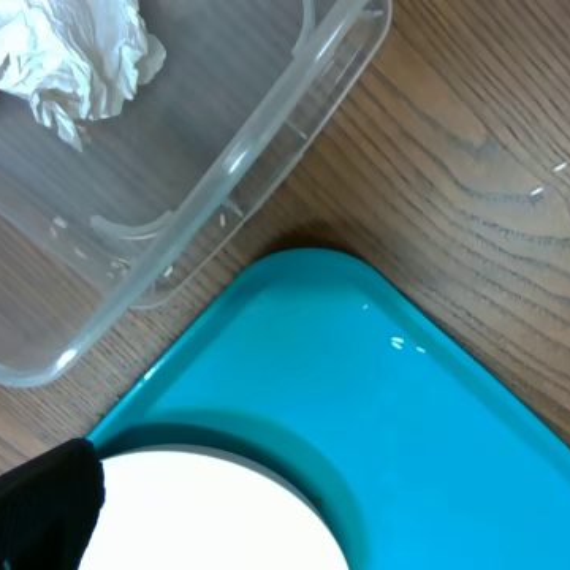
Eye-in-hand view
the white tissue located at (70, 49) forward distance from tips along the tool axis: 13.4cm
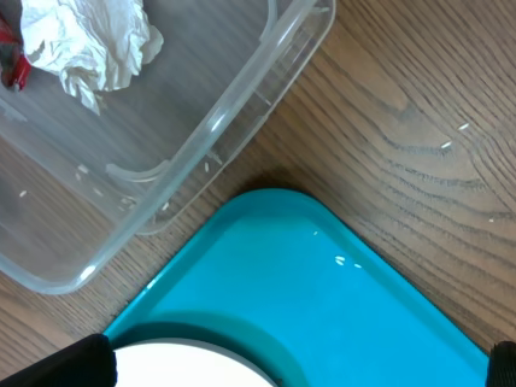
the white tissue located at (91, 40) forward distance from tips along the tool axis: 13.4cm
